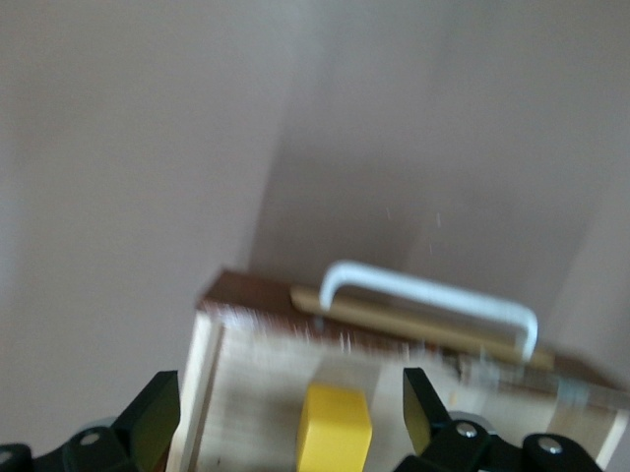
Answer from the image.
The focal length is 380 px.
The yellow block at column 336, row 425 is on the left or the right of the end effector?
Right.
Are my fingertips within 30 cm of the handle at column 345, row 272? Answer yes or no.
Yes.
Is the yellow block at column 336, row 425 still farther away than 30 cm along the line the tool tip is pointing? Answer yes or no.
No.
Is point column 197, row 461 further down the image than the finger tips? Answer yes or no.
Yes.
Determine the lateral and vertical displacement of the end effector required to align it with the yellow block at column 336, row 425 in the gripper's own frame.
Right 2.6 cm, then down 9.7 cm.
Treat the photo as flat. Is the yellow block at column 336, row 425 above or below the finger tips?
Below.
